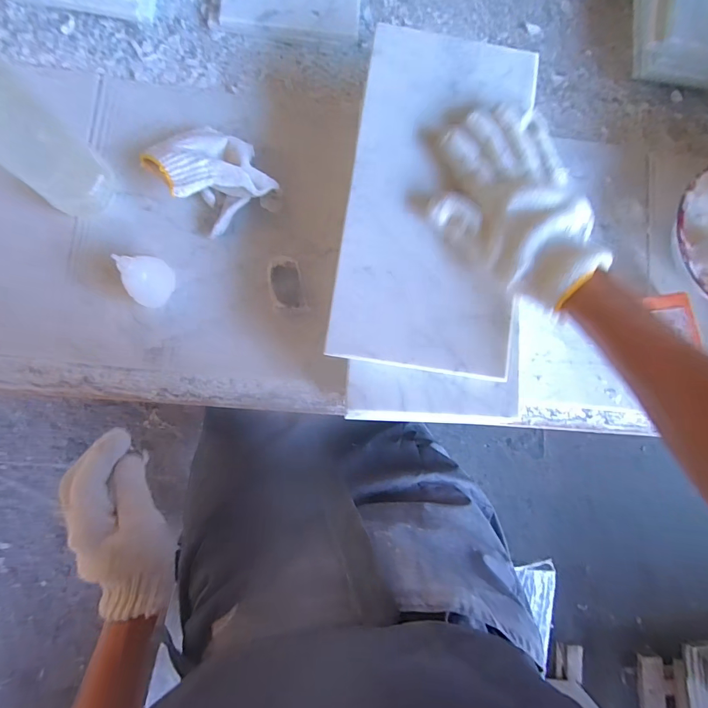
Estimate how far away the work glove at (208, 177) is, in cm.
40.8
